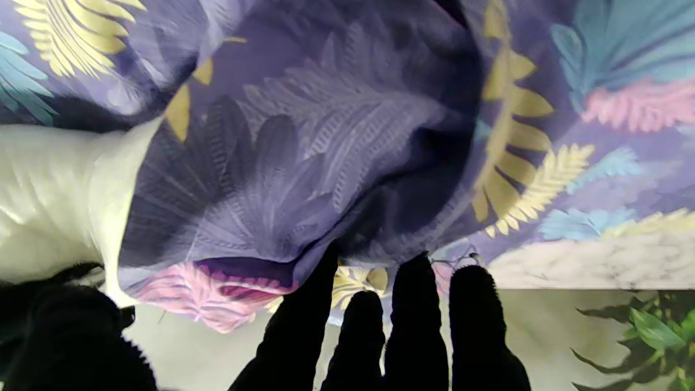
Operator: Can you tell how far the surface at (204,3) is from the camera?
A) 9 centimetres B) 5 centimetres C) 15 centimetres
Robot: C) 15 centimetres
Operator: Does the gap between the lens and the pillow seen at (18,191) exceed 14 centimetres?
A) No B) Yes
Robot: B) Yes
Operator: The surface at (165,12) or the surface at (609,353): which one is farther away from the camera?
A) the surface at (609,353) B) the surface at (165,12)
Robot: A) the surface at (609,353)
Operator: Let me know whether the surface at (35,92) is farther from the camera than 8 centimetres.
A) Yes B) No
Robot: A) Yes
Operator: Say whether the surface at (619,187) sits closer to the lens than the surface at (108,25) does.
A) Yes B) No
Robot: B) No
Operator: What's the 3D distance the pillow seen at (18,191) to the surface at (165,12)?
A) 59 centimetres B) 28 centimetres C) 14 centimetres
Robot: C) 14 centimetres
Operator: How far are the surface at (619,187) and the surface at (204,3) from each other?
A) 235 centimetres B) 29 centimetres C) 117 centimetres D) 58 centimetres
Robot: B) 29 centimetres
